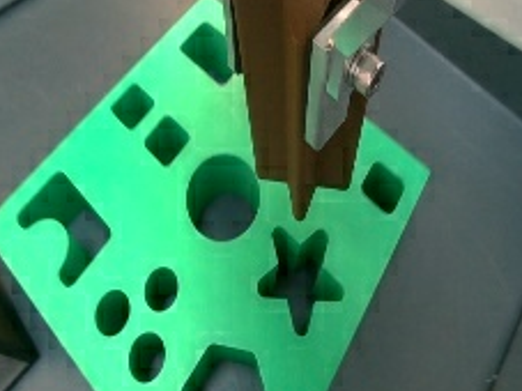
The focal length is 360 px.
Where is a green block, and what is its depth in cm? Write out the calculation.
Pixel: (148, 304)
Opposite edges: (80, 124), (339, 362)
Span in pixels = √((339 - 80)² + (362 - 124)²) = 352 px
Actual span ≈ 22.8 cm
Depth = focal length · actual span / span in pixels = 360 · 22.8 / 352 = 23.3 cm
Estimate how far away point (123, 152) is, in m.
0.269
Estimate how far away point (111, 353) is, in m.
0.215
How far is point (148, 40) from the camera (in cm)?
37.9
